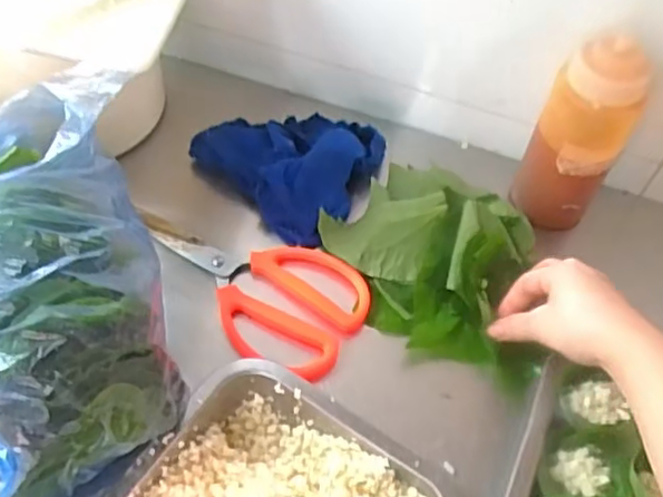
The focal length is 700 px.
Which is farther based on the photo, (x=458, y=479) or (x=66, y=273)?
(x=458, y=479)

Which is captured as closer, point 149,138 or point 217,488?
point 217,488

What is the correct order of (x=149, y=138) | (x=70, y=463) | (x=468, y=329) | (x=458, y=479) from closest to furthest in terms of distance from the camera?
(x=70, y=463) < (x=458, y=479) < (x=468, y=329) < (x=149, y=138)

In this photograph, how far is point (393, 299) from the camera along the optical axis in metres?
0.559

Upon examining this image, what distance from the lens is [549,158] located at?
0.561 m

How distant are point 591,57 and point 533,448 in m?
0.273

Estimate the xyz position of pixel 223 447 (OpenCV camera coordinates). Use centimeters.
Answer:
(-7.2, 13.2, 46.5)

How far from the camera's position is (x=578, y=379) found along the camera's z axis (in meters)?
0.489

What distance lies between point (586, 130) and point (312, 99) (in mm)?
272

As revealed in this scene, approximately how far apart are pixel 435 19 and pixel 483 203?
170mm

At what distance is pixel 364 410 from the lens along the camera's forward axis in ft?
1.711

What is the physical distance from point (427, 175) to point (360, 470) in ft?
0.902

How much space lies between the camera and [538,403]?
0.475 meters

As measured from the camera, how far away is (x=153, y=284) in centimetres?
43.8

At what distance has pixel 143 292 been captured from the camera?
422 millimetres

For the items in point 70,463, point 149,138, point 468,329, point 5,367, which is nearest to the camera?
point 5,367

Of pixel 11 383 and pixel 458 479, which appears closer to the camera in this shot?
pixel 11 383

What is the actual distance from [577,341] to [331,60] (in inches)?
13.69

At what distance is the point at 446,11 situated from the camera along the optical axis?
1.990 ft

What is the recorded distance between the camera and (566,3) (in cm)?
56.1

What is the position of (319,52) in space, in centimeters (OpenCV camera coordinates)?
(-1.1, -18.1, 65.1)

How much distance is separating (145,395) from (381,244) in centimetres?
23.8

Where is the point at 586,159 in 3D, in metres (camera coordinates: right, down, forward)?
(0.195, -0.068, 0.543)
